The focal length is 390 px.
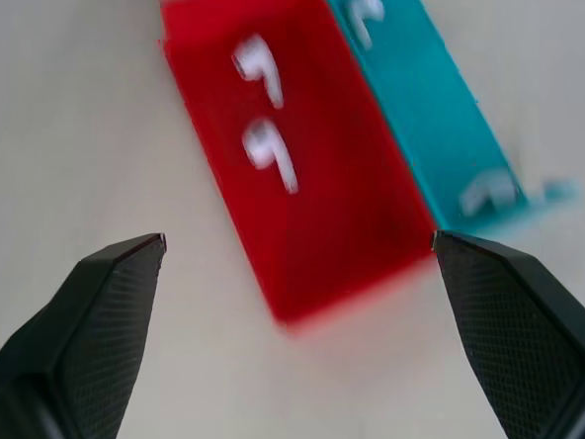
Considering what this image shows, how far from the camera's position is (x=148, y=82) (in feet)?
0.901

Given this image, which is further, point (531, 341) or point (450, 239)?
point (450, 239)

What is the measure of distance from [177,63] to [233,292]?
166 mm

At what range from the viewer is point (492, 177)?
0.899 feet

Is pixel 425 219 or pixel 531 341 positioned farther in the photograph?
pixel 425 219

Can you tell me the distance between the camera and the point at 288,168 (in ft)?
0.858

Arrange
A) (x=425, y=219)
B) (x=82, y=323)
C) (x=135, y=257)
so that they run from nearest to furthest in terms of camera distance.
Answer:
(x=82, y=323), (x=135, y=257), (x=425, y=219)

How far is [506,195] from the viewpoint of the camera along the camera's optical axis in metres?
0.272

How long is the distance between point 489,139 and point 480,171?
0.027m

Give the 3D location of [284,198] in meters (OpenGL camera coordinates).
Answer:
(-0.006, 0.014, -0.264)

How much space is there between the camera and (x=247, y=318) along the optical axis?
24.1 cm

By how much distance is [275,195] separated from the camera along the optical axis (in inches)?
10.37

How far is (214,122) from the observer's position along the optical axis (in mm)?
270

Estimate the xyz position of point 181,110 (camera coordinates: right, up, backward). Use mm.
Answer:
(-79, 78, -274)

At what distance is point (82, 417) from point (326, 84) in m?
0.273

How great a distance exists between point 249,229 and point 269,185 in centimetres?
3.4

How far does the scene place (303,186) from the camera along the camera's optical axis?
0.880ft

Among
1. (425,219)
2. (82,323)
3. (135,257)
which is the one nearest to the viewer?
(82,323)

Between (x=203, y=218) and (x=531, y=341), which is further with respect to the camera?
(x=203, y=218)

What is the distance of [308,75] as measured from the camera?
0.958 feet

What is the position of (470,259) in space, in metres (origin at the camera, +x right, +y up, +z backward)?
(0.038, -0.009, -0.085)

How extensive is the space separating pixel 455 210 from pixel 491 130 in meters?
0.071

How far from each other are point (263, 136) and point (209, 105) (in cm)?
4.8
